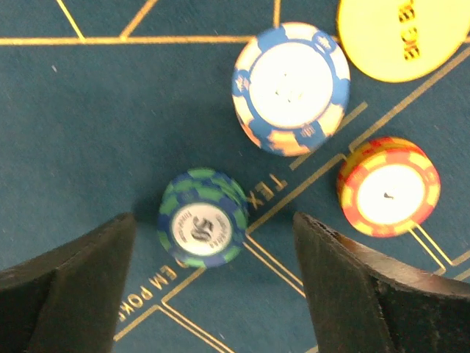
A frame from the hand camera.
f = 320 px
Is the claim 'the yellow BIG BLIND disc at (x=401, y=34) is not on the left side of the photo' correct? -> Yes.
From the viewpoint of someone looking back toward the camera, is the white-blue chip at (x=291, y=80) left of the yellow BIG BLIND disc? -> No.
